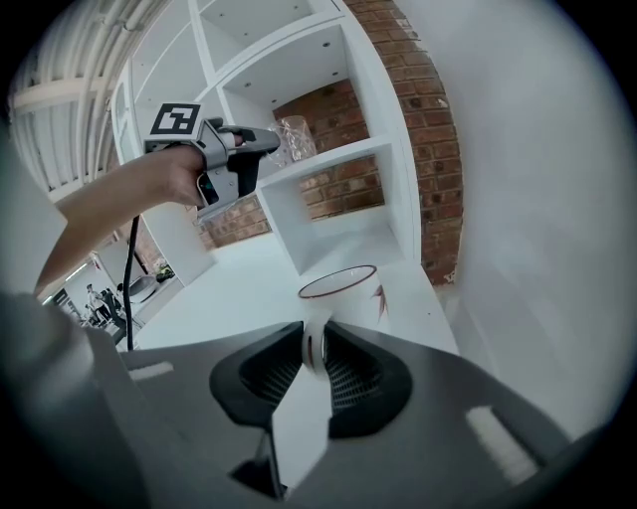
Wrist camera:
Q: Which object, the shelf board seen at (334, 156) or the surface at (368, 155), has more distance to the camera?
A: The surface at (368, 155) is the more distant one.
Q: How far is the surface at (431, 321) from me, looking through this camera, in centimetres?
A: Roughly 17.7 centimetres from the viewpoint.
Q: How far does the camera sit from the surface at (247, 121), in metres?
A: 0.264 metres, roughly.
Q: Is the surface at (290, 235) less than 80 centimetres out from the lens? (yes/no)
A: yes
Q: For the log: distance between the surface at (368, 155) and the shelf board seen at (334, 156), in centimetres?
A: About 32.6 centimetres.
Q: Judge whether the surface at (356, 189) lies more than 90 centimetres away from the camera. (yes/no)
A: no
